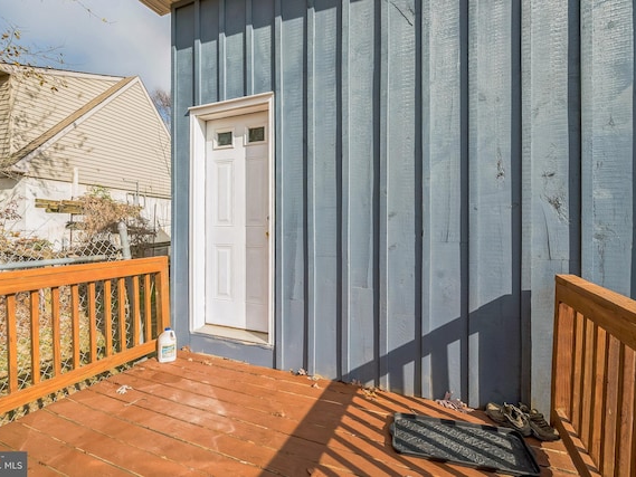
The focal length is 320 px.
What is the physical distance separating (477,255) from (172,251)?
2602 millimetres

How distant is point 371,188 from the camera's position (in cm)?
236

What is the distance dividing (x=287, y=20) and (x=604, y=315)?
2777mm

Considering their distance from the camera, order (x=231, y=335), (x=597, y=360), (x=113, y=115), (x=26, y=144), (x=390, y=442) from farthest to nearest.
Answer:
(x=113, y=115) > (x=26, y=144) > (x=231, y=335) > (x=390, y=442) > (x=597, y=360)

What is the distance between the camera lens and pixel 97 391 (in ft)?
7.42

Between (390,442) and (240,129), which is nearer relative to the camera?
(390,442)

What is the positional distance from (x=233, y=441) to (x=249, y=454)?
144 millimetres

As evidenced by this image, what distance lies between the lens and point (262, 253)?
9.40ft

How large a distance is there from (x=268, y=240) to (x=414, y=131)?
1.40m

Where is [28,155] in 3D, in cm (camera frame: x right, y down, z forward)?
(-600, -172, 648)

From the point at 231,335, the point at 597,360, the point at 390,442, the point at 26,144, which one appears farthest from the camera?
the point at 26,144

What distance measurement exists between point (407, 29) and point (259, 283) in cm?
226

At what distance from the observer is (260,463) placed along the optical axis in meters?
1.57

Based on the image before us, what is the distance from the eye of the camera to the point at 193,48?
2953 millimetres

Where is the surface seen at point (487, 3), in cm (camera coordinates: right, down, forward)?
(108, -150, 209)

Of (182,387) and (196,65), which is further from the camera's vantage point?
(196,65)

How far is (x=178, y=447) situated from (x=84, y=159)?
27.2 feet

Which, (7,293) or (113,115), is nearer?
(7,293)

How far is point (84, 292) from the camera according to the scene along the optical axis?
4.70m

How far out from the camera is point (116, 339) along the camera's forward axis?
153 inches

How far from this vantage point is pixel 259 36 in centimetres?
270

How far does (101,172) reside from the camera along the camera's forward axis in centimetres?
797

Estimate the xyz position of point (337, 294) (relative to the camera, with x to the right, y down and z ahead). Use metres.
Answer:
(0.14, 0.42, 2.46)
